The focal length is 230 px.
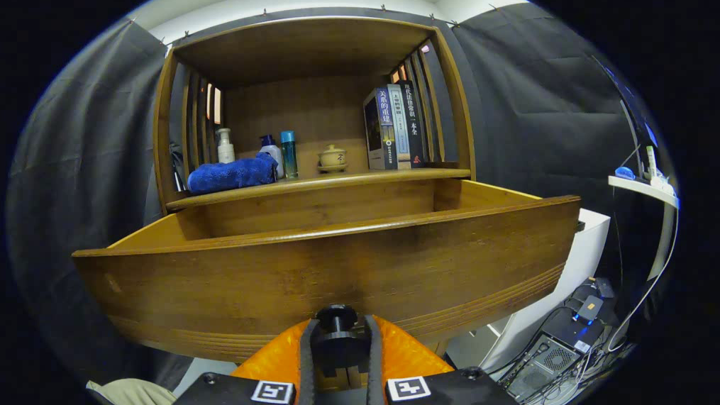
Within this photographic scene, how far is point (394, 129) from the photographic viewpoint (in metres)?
0.523

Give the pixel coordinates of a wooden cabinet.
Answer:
[168, 132]

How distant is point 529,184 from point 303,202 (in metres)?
1.296

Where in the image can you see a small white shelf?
(643, 191)

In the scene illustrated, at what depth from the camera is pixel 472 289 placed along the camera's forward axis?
0.536 feet

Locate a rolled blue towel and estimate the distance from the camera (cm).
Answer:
[233,174], 37.7 cm

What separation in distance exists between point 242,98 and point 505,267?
31.92 inches

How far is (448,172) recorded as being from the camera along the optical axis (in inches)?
15.08

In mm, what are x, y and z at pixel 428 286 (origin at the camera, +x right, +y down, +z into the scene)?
(52, 70, 153)

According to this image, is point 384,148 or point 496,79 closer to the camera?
point 384,148

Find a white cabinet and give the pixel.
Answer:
(580, 261)

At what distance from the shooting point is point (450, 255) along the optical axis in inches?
5.95

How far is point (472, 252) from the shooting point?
0.155 meters

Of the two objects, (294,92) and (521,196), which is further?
(294,92)

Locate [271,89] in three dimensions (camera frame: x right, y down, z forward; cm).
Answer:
(-27.4, -42.7, 61.2)

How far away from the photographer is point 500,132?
101.8cm

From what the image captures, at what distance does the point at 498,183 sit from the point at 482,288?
112.8cm

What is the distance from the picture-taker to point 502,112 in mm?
994

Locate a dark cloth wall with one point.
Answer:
(86, 160)

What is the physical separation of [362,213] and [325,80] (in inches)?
20.85

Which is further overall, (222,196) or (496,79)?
(496,79)

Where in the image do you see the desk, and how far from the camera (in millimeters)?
(320, 183), 346 millimeters

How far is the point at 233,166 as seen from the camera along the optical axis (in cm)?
39.0
